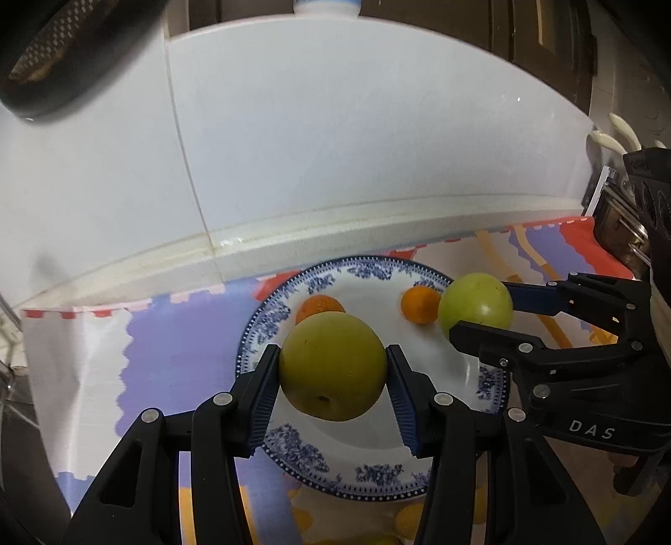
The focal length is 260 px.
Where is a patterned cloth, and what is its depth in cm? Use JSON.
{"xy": [126, 345], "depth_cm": 19.8}
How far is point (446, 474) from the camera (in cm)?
4.4
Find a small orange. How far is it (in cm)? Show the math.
Location: (420, 301)
Endpoints: (416, 323), (423, 285)
Size in the image = √((423 - 416)² + (323 - 285)²) = 39 px
Real size ≈ 3.2 cm
Depth = focal length × real size / size in the image = 260 × 3.2 / 39 = 21.3 cm
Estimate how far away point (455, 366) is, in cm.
18.3
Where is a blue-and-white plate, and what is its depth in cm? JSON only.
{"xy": [360, 458], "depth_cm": 13.6}
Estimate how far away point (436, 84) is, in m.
0.171
